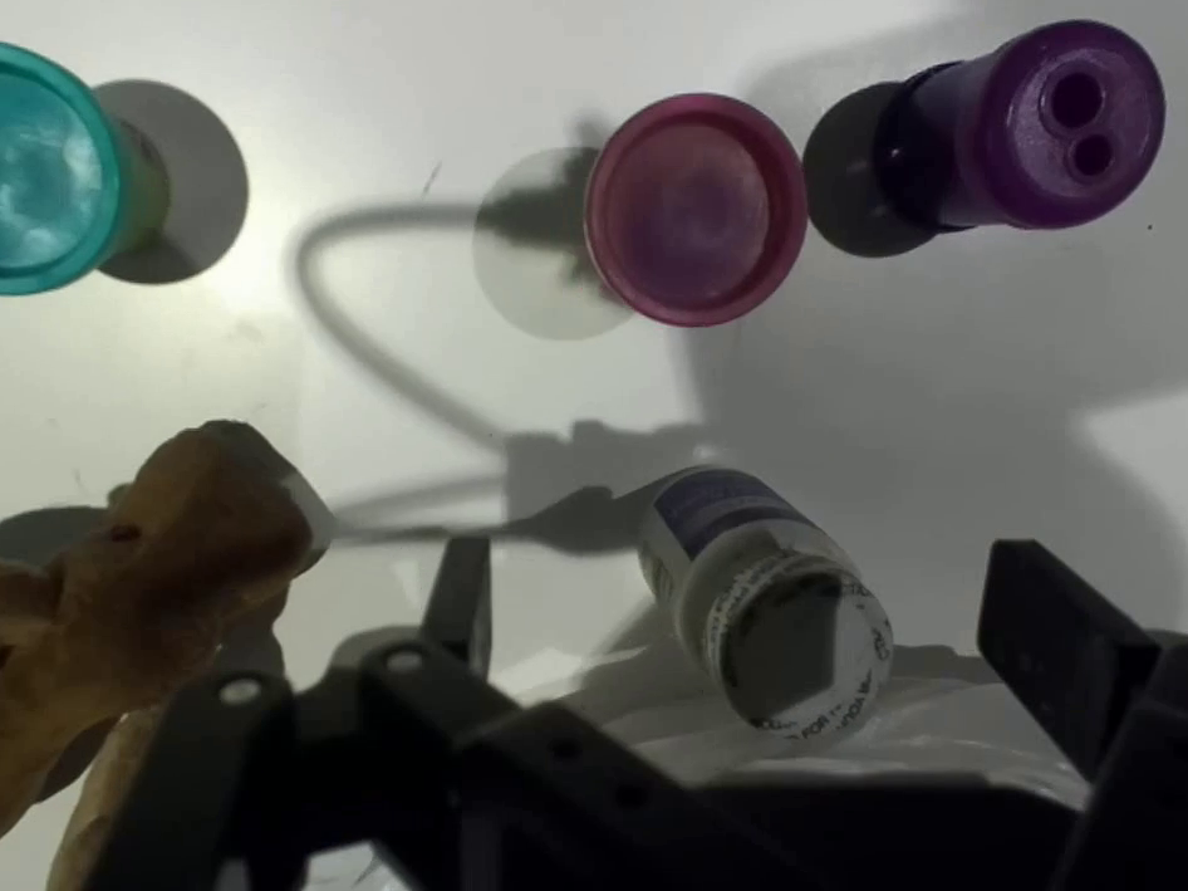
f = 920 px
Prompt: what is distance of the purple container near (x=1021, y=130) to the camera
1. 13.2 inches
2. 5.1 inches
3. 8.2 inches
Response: 3

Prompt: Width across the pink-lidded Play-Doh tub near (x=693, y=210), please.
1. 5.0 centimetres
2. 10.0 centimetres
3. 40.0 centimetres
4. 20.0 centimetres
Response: 1

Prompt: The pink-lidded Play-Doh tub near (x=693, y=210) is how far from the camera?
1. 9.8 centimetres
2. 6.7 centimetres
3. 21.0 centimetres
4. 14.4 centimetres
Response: 3

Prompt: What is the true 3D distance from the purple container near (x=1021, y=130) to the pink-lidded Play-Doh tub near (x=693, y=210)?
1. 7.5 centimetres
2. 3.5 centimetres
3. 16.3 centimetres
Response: 1

